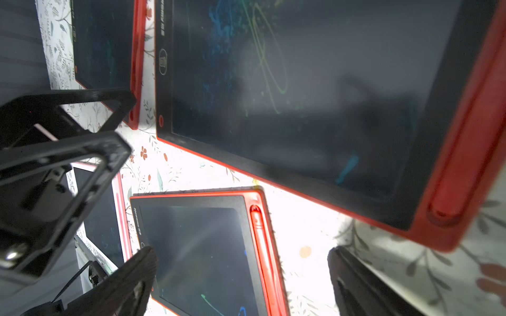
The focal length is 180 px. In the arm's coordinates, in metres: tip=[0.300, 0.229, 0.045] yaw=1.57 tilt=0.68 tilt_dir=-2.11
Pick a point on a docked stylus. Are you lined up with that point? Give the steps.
Docked stylus: pixel (258, 235)
Going straight down, the gripper lands at: (275, 227)
Offset right in the picture ≈ -0.012 m
Offset up in the picture ≈ -0.008 m
Picture right, in the arm's axes = (cos(yaw), sin(yaw)) = (cos(1.57), sin(1.57)) = (0.001, 1.000)
Picture up, in the arm's axes = (-sin(yaw), cos(yaw)) = (-1.000, 0.001)
Move = offset right × picture right + offset up × picture up = -0.012 × (0.001, 1.000) + (-0.008) × (-1.000, 0.001) = (0.008, -0.012) m
New position = tip + move = (0.300, 0.229) + (0.008, -0.012) = (0.308, 0.217) m
Length of the move = √(0.008² + (-0.012)²) = 0.014 m
Lined up (within 0.02 m)? 0.014 < 0.02, so yes
